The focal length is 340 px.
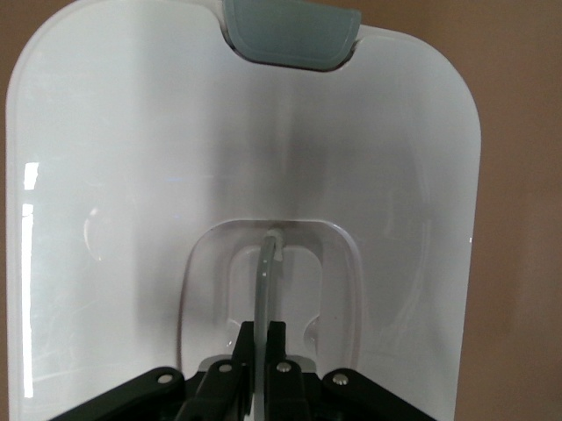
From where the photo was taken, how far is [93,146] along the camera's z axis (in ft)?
0.558

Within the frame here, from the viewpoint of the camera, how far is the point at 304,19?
17.1 centimetres

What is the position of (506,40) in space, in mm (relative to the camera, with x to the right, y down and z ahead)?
(229, -179, 347)

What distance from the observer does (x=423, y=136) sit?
0.202m

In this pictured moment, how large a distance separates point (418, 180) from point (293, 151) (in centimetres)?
7.9

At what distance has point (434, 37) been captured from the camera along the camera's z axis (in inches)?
13.01

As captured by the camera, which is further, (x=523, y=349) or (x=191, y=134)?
(x=523, y=349)

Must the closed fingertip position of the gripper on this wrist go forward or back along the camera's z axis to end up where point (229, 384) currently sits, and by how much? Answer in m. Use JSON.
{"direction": "back", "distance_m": 0.056}

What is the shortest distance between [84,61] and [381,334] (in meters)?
0.225

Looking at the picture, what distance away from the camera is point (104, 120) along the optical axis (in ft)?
0.556

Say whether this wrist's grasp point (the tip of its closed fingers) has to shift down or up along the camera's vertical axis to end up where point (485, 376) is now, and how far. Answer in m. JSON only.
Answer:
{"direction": "down", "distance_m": 0.126}

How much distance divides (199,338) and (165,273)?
43 mm

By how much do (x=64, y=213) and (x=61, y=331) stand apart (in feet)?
0.198

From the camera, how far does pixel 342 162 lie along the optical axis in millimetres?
202

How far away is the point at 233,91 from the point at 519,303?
1.322 ft

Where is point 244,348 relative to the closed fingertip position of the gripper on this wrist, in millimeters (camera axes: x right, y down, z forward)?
(-5, -8, -29)

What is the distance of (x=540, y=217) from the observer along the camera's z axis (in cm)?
38.2

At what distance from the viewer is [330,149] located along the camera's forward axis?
0.199 metres

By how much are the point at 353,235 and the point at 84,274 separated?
152 millimetres

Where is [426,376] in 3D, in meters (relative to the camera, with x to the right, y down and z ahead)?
(0.093, 0.106, 0.221)

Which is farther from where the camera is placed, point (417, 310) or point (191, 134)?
point (417, 310)

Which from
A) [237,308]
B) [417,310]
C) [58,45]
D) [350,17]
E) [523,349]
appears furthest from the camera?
[523,349]

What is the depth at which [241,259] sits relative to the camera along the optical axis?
0.195 meters

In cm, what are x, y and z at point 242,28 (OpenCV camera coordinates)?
(-2.1, -9.4, 17.0)

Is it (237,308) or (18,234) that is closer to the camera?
(18,234)

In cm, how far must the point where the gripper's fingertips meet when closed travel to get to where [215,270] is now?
5.1

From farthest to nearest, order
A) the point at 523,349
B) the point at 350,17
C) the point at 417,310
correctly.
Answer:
the point at 523,349 > the point at 417,310 > the point at 350,17
